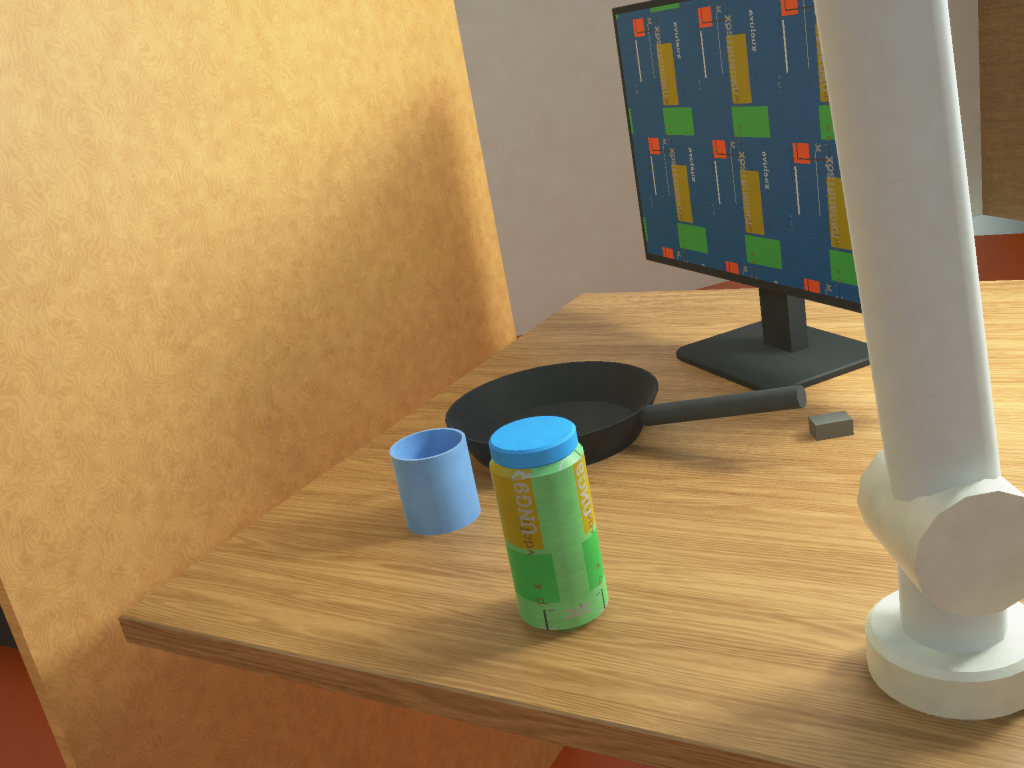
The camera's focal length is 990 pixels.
the jar at (548, 523) depth value: 0.716 m.
more distant of the mug at (435, 481) / the pan at (596, 405): The pan.
estimated depth of the spot at (615, 420): 1.116 m.
the monitor at (742, 175) distance to camera: 1.170 m.
sensor-to-spot at (853, 294) distance: 1.051 m.
sensor-to-spot at (698, 181) distance: 1.259 m.
measured distance the jar at (548, 523) to the monitor at (742, 175): 0.622 m.
distance camera to the spot at (862, 365): 1.139 m.
